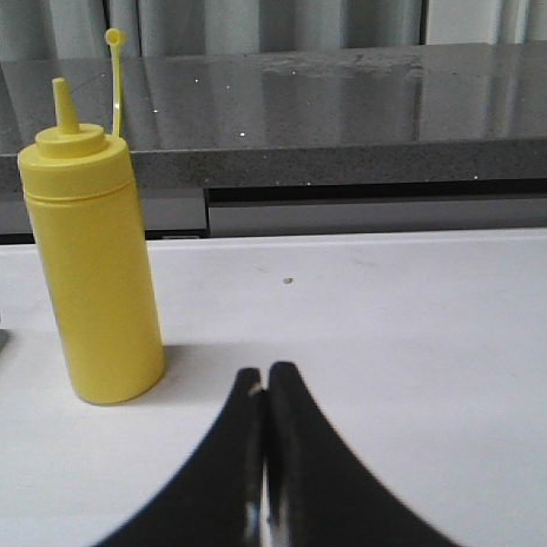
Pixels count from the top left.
<question>Give the straight-line distance between the yellow bottle near (77,175) and the tool tip.
A) 6.2 inches
B) 4.4 inches
C) 8.8 inches</question>
<answer>C</answer>
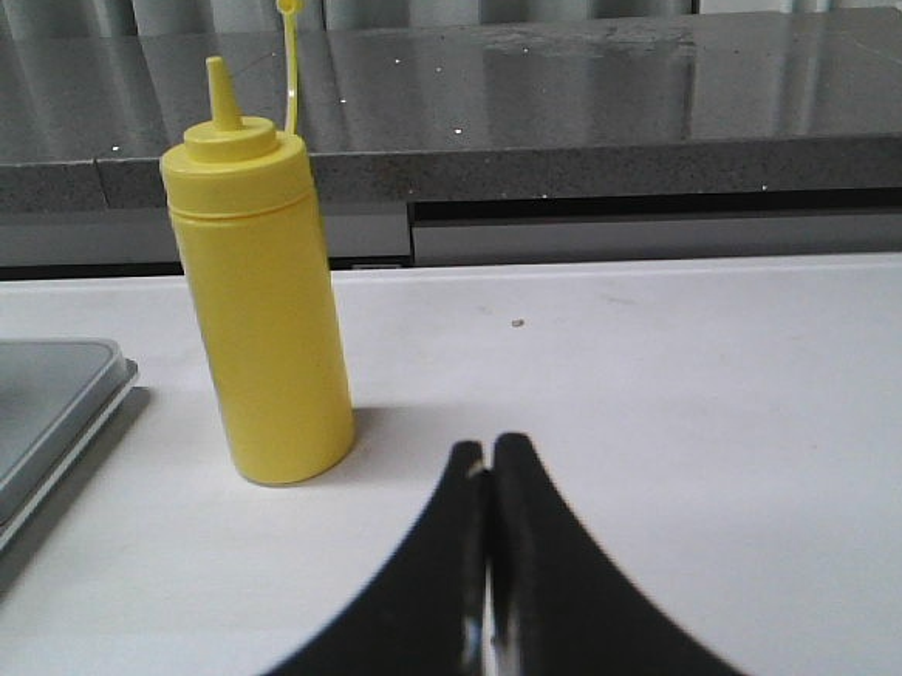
<question>Give the straight-line distance between the yellow bottle near (239,180) and the tool tip.
A) 8.8 inches
B) 16.8 inches</question>
<answer>A</answer>
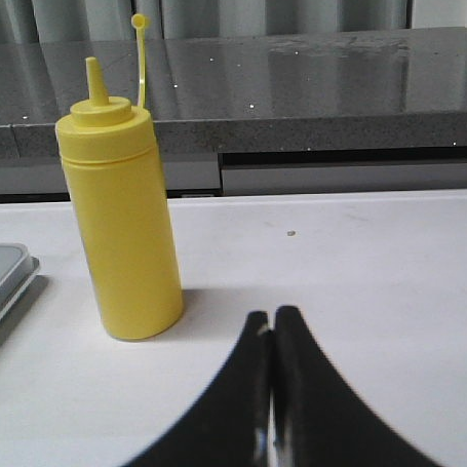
<question>Give the straight-line distance between the yellow bottle near (106,138) and the tool tip.
A) 8.8 inches
B) 5.2 inches</question>
<answer>A</answer>
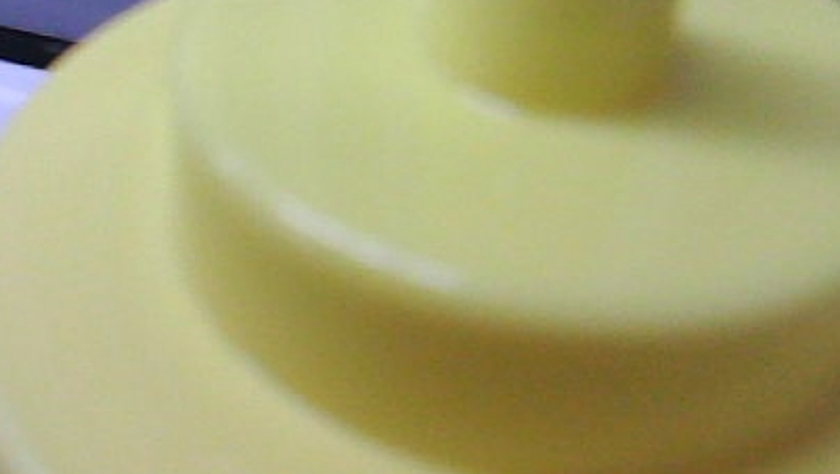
<question>Give the straight-line distance between the yellow bottle near (487,296) and the tool tip.
A) 2.8 inches
B) 10.3 inches
C) 5.4 inches</question>
<answer>A</answer>
